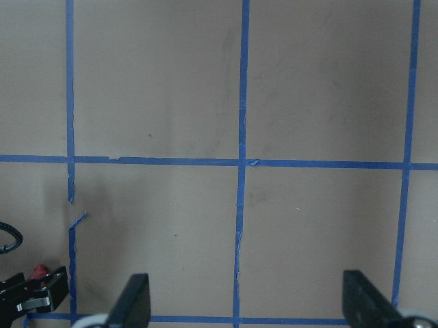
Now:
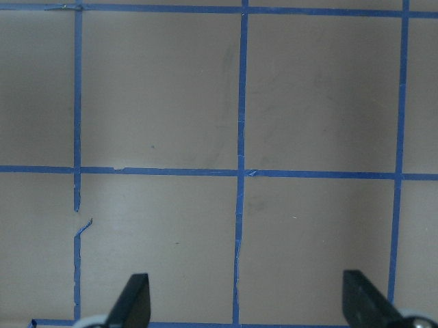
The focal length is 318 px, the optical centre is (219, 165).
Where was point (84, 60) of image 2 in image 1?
[76, 43]
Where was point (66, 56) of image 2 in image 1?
[57, 39]
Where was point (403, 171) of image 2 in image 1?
[411, 161]
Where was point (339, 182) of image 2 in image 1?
[344, 172]
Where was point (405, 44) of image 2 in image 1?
[416, 26]
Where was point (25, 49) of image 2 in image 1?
[14, 32]
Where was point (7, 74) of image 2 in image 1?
out of view
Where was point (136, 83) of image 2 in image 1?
[131, 68]
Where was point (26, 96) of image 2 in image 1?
[16, 82]
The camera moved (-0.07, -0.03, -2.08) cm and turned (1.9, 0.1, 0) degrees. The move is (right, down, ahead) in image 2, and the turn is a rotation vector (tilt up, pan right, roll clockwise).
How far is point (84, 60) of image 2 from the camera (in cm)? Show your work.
Match in image 1: (76, 43)
Lens distortion: small
Corrected for the turn = (76, 43) rotated by (-1.9, -0.1, 0) degrees = (77, 55)
Disparity in x = 77 − 84 = -7 px, too small to triangulate
Depth ≈ 46.7 cm
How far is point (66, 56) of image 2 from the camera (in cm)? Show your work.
Match in image 1: (57, 39)
Lens distortion: small
Corrected for the turn = (57, 39) rotated by (-1.9, -0.1, 0) degrees = (58, 51)
Disparity in x = 58 − 66 = -8 px, too small to triangulate
Depth ≈ 46.6 cm
